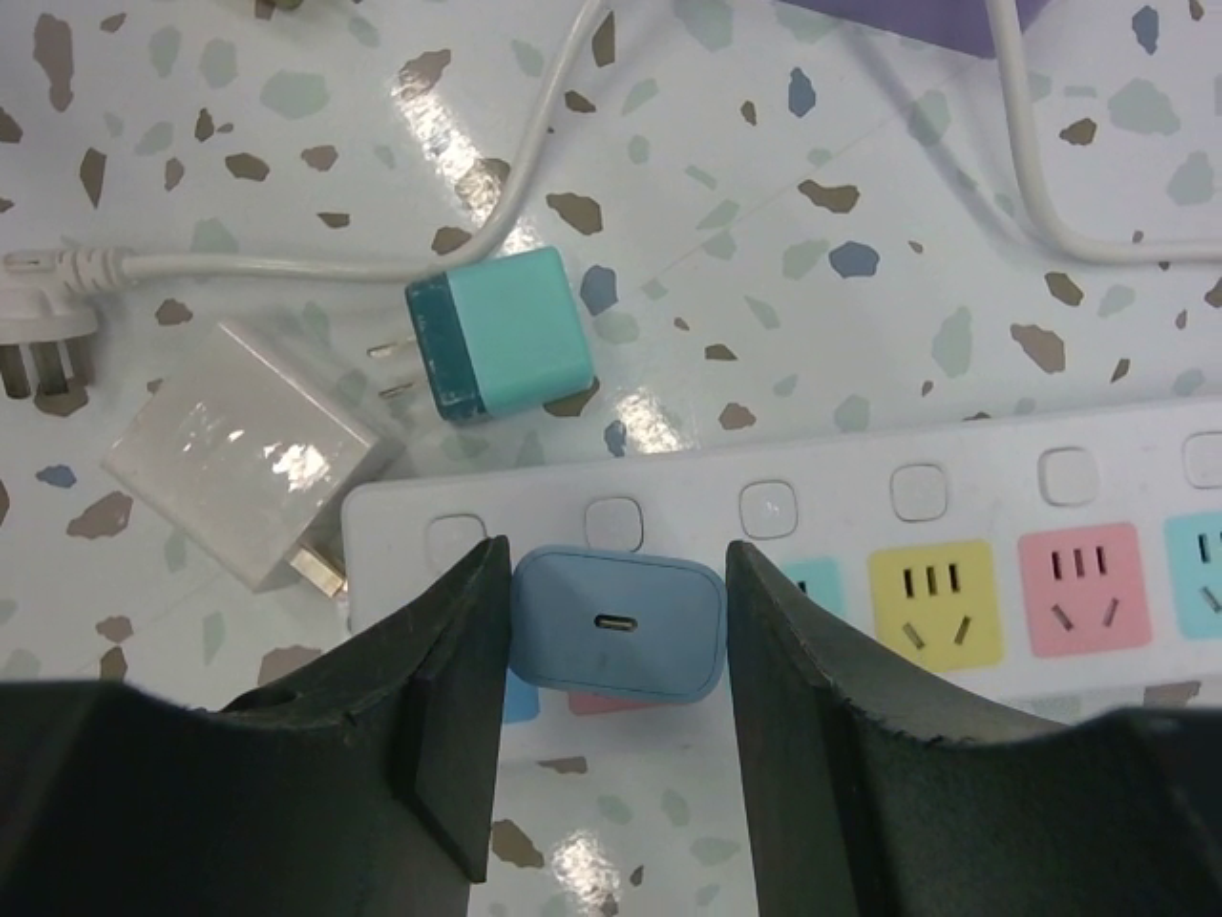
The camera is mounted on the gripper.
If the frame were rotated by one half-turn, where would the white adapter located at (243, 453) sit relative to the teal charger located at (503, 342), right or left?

right

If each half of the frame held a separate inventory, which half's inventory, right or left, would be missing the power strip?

left

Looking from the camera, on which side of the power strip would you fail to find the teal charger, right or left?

right

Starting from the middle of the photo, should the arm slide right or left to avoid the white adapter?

right

